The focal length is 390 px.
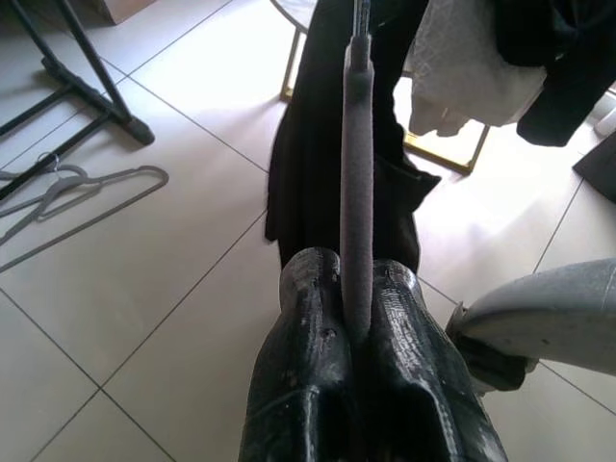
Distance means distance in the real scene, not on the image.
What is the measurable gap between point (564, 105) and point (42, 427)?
0.986 meters

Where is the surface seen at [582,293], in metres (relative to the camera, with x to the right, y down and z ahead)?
(0.238, 0.052, 0.340)

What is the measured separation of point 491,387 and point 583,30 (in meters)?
0.468

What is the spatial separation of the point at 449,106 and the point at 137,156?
2.304 feet

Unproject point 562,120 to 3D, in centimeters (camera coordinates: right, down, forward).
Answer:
(37.8, -17.0, 58.2)

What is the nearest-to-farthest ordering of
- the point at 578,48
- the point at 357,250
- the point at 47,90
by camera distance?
the point at 357,250
the point at 578,48
the point at 47,90

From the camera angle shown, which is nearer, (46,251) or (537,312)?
(537,312)

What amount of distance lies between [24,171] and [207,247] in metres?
0.441

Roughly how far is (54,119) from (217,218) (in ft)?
1.516

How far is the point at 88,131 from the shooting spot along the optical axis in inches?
35.18

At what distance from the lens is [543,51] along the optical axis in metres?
0.456

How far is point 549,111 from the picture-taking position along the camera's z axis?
1.910ft

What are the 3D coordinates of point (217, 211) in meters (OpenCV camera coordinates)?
(-0.210, -0.049, 0.868)

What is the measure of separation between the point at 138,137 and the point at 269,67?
39.1 centimetres

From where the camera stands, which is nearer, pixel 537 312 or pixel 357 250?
pixel 357 250

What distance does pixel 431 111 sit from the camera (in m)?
0.513

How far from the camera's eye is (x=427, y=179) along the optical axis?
361 mm

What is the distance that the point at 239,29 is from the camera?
1.087 metres

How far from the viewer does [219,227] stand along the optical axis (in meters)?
0.854

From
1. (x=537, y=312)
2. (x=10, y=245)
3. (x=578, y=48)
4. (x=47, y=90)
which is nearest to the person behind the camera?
(x=537, y=312)

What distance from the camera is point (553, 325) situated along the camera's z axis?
373 millimetres

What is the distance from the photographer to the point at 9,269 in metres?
0.768

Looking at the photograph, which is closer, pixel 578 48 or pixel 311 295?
pixel 311 295
